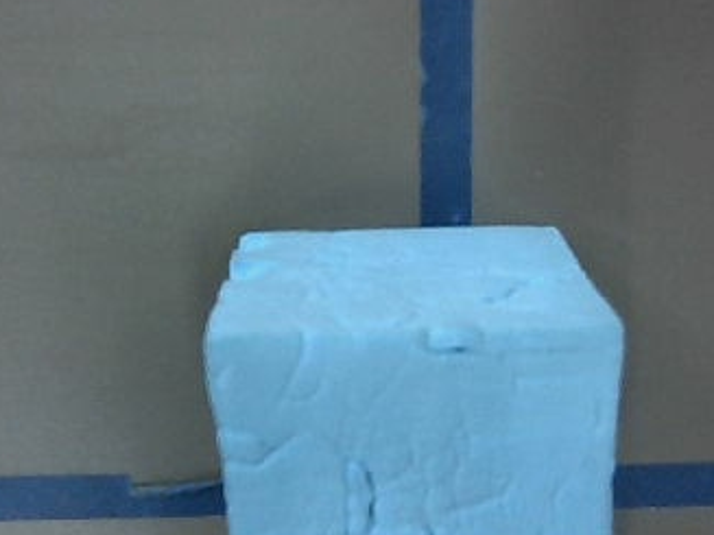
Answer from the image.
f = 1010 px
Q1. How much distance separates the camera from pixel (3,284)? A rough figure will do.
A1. ~199 mm.

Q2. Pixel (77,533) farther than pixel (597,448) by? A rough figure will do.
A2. ~70 mm.

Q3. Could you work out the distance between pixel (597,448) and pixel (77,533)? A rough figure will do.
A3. ~119 mm.

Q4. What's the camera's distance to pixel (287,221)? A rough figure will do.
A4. ~195 mm.

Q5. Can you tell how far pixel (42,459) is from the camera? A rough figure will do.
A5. ~209 mm.

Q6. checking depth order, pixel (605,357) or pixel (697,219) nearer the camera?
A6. Pixel (605,357).

